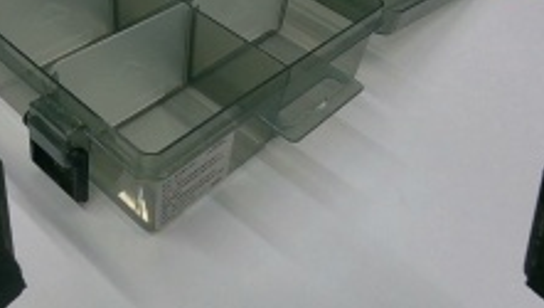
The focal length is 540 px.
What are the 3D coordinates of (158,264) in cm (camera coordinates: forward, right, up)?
(17.1, -3.7, -3.6)

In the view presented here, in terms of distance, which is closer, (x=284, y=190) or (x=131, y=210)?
(x=131, y=210)

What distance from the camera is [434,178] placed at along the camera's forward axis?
0.218 meters

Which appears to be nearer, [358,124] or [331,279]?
[331,279]

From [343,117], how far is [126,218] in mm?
103

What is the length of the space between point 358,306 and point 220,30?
0.107 m

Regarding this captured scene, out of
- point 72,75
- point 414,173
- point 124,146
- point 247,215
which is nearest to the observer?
point 124,146

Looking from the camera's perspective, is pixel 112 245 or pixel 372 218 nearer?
pixel 112 245

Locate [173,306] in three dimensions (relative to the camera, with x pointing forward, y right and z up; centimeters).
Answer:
(16.3, -3.0, -4.7)

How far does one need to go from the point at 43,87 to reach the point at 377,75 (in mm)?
155

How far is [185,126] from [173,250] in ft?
0.184

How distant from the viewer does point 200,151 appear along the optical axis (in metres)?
0.162

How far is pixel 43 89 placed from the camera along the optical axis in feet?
0.539

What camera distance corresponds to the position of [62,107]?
0.161 metres

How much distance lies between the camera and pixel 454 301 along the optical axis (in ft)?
0.595

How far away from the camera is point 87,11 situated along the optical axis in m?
0.224

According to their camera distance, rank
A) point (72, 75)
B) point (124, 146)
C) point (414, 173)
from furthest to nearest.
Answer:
point (414, 173)
point (72, 75)
point (124, 146)

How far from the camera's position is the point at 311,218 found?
0.640 ft

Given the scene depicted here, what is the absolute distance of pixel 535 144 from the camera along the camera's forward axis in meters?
0.242

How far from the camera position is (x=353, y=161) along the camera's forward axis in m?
0.217

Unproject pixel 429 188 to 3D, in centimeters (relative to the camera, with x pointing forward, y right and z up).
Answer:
(21.4, 6.0, -1.3)

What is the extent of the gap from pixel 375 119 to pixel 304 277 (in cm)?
8.7

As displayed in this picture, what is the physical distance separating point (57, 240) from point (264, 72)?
91 millimetres
